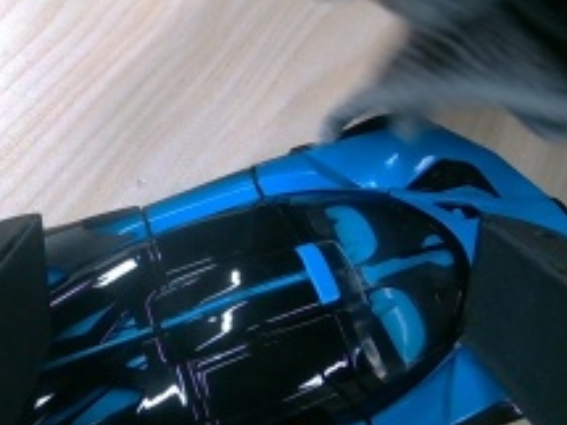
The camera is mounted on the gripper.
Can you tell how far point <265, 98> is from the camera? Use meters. Approximately 0.163 meters.
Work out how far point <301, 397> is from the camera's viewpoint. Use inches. Approximately 3.7 inches.
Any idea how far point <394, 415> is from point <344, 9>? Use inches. Approximately 5.0 inches.
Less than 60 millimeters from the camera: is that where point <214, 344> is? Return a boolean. False
